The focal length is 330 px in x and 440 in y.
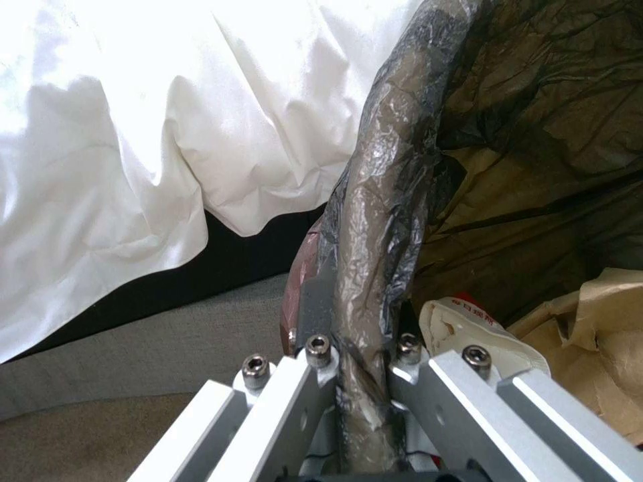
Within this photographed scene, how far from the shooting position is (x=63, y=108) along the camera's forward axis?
23.6cm

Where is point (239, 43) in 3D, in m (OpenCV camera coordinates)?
(-0.063, -0.118, 0.251)

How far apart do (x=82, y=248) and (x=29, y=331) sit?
9.2cm

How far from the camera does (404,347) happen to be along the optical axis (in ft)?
0.333

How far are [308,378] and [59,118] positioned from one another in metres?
0.261

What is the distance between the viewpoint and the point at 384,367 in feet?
0.334

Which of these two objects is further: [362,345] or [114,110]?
[114,110]

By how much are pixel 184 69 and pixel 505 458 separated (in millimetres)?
262

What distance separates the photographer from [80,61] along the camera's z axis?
0.755 feet

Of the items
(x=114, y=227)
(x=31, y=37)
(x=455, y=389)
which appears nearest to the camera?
(x=455, y=389)

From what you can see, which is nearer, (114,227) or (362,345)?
(362,345)

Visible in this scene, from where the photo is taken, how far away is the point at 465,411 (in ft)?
0.251

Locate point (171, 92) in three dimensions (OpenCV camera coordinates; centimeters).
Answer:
(-11.2, -8.7, 24.3)

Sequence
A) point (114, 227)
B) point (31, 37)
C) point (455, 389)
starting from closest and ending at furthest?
point (455, 389) < point (31, 37) < point (114, 227)

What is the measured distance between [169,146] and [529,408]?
0.270 meters

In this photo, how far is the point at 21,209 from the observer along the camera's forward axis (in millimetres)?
254

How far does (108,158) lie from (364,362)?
267 mm

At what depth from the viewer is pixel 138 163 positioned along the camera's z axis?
0.855 feet

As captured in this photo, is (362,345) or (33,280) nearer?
(362,345)

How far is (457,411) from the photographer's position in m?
0.079

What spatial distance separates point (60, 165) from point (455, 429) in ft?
1.002

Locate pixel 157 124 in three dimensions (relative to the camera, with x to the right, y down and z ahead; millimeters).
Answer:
(-126, -70, 248)

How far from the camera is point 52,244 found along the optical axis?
0.918 ft
